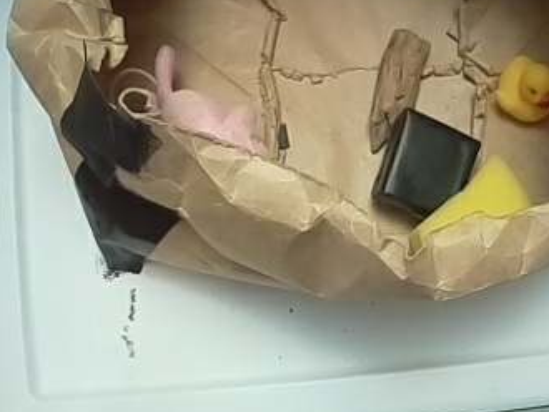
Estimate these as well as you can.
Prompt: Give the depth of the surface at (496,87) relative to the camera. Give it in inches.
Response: 12 in

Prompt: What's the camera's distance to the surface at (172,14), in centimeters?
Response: 33 cm

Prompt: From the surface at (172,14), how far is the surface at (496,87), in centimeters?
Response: 19 cm

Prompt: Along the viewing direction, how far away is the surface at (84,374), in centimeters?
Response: 30 cm

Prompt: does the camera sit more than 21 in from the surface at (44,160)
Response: no

